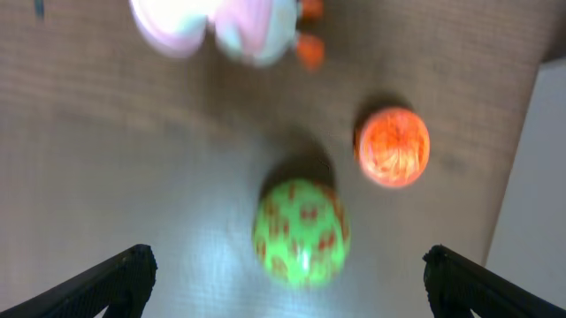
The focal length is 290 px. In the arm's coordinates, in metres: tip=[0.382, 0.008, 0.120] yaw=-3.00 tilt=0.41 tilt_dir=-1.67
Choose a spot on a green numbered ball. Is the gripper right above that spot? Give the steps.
Green numbered ball: pixel (302, 228)
Where the gripper would land: (269, 207)
Gap right in the picture ≈ 0.017 m
Gap up in the picture ≈ -0.009 m
Picture right, in the arm's axes = (cos(yaw), sin(yaw)) = (cos(-3.00), sin(-3.00)) = (-0.990, -0.141)
Picture up, in the arm's axes = (-sin(yaw), cos(yaw)) = (0.141, -0.990)
Move = gap right · picture right + gap up · picture up = 0.017 · (-0.990, -0.141) + (-0.009) · (0.141, -0.990) = (-0.018, 0.007) m
Goal = tip + move = (0.382, 0.008) + (-0.018, 0.007) = (0.364, 0.015) m
Length of the move = √((-0.018)² + 0.007²) = 0.019 m
Lined up (within 0.02 m)? 0.019 < 0.02, so yes
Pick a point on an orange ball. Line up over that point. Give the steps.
Orange ball: pixel (392, 138)
Where the gripper would land: (269, 207)
Gap right in the picture ≈ 0.087 m
Gap up in the picture ≈ 0.043 m
Picture right, in the arm's axes = (cos(yaw), sin(yaw)) = (cos(-3.00), sin(-3.00)) = (-0.990, -0.141)
Picture up, in the arm's axes = (-sin(yaw), cos(yaw)) = (0.141, -0.990)
Move = gap right · picture right + gap up · picture up = 0.087 · (-0.990, -0.141) + 0.043 · (0.141, -0.990) = (-0.080, -0.055) m
Goal = tip + move = (0.382, 0.008) + (-0.080, -0.055) = (0.302, -0.047) m
Length of the move = √((-0.080)² + (-0.055)²) = 0.097 m
Lined up before the move (within 0.02 m)? 0.097 ≥ 0.02, so no
